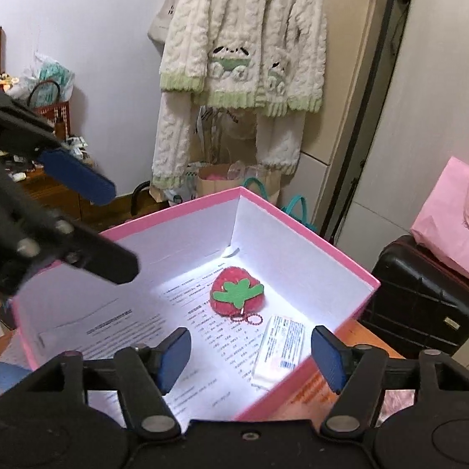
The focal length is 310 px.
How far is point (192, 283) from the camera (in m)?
0.40
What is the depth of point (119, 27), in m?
0.97
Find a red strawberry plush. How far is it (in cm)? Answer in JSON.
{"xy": [244, 291], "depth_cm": 35.4}
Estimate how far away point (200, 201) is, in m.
0.35
